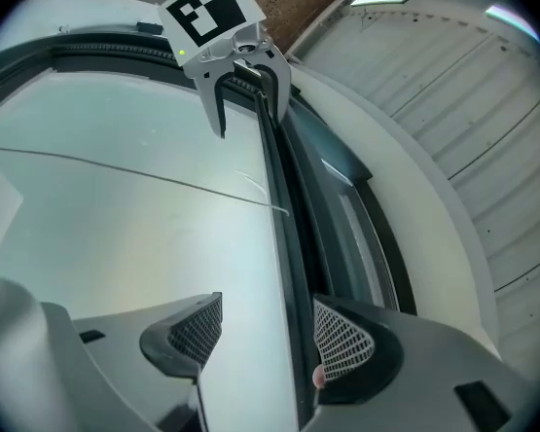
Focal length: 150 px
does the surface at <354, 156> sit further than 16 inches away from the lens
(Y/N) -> Y.
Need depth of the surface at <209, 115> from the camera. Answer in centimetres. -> 16.9 centimetres.
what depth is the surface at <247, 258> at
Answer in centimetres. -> 18.7 centimetres.
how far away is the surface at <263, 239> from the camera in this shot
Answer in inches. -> 8.5 inches.
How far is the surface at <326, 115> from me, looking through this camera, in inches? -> 48.0 inches.
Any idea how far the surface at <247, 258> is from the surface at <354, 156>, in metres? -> 0.746 metres.
